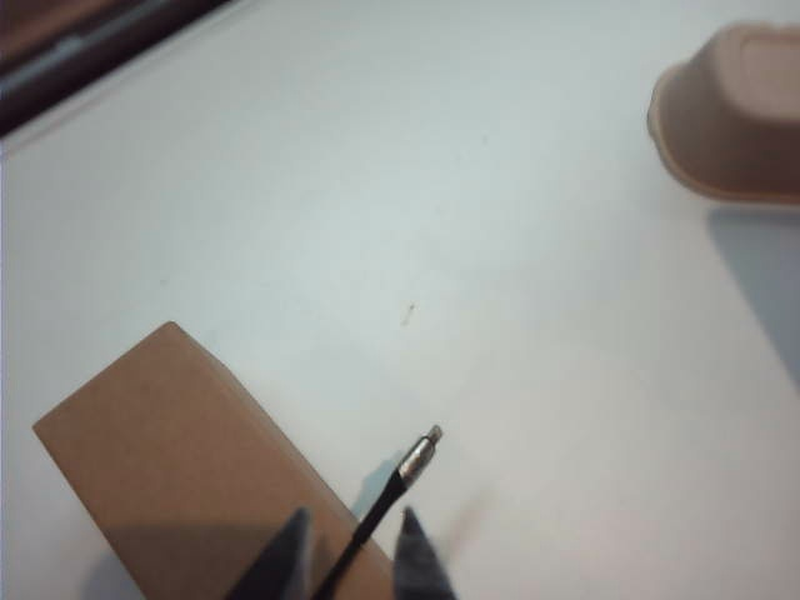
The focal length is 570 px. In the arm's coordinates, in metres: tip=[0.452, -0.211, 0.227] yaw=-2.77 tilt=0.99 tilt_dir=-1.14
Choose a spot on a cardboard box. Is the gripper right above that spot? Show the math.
Cardboard box: at (184, 474)
Going straight down, the gripper lands at: (416, 572)
Error right in the image ≈ -0.084 m
Error up in the image ≈ 0.030 m
Image right, in the arm's axes = (cos(yaw), sin(yaw)) = (cos(-2.77), sin(-2.77)) = (-0.932, -0.363)
Image up, in the arm's axes = (-sin(yaw), cos(yaw)) = (0.363, -0.932)
Move = error right * image right + error up * image up = -0.084 * (-0.932, -0.363) + 0.030 * (0.363, -0.932) = (0.089, 0.003) m
New position = tip + move = (0.452, -0.211) + (0.089, 0.003) = (0.541, -0.208) m
Length of the move = sqrt(0.089^2 + 0.003^2) = 0.089 m
Lined up (within 0.02 m)? 0.089 >= 0.02, so no
